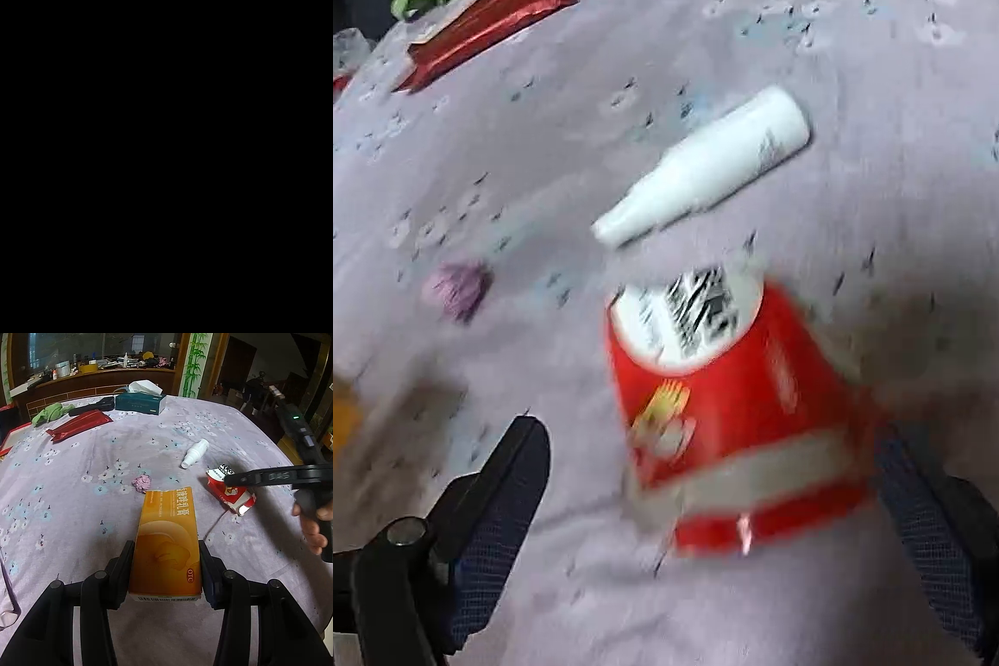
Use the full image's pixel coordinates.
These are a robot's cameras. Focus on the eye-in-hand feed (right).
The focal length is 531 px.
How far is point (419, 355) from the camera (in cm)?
24.2
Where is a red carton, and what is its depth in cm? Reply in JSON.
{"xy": [732, 423], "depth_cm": 15.4}
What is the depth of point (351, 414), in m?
0.152
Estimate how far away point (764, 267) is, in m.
0.206
